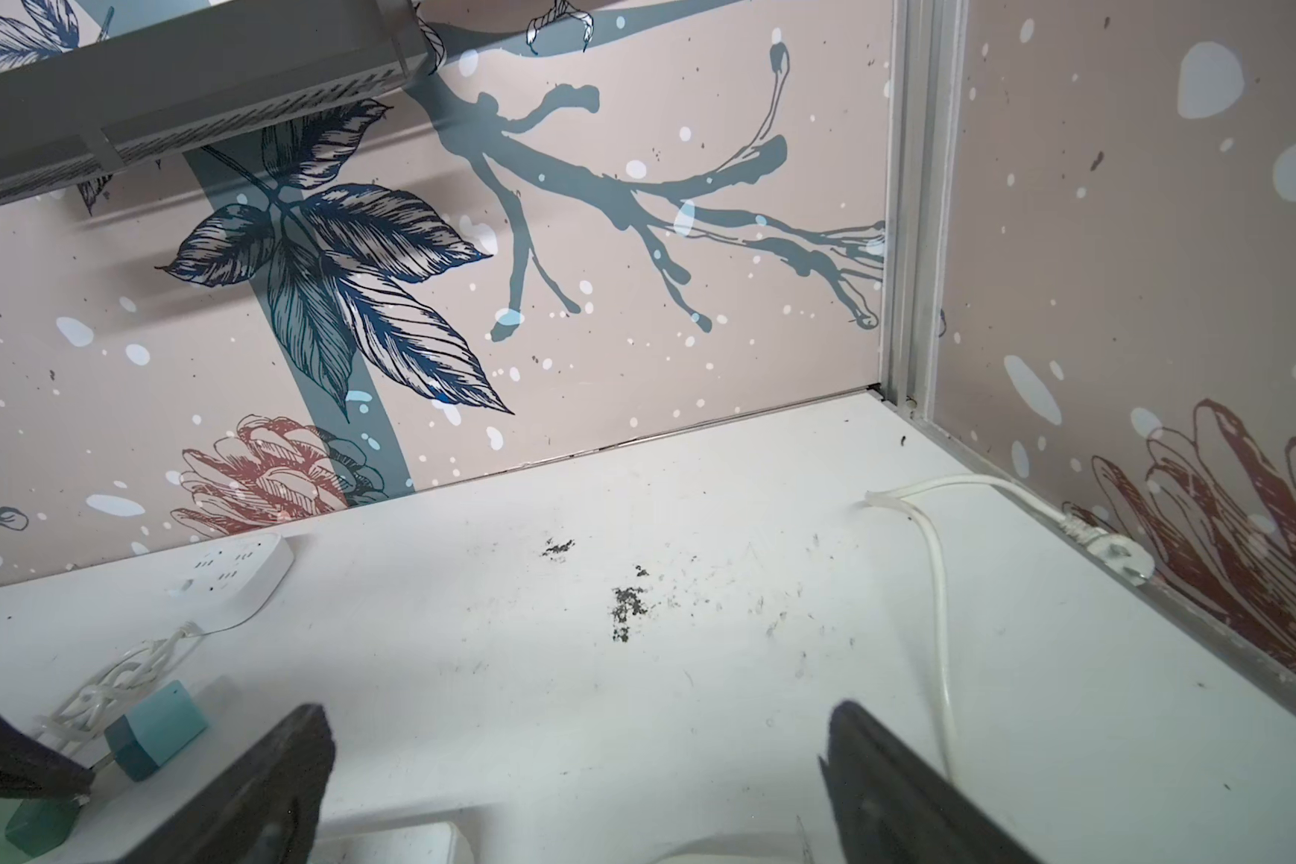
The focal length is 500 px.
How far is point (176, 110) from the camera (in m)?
0.315
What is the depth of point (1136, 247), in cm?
29.4
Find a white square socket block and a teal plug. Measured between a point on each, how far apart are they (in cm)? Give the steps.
White square socket block: pixel (225, 588), depth ≈ 43.8 cm
Teal plug: pixel (160, 724), depth ≈ 33.5 cm
Offset in the image plane ≈ 6.4 cm
Depth offset = 43.8 - 33.5 = 10.3 cm
Straight-line distance = sqrt(offset in the image plane^2 + depth offset^2) = sqrt(6.4^2 + 10.3^2) = 12.1 cm
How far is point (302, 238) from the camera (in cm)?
50.5
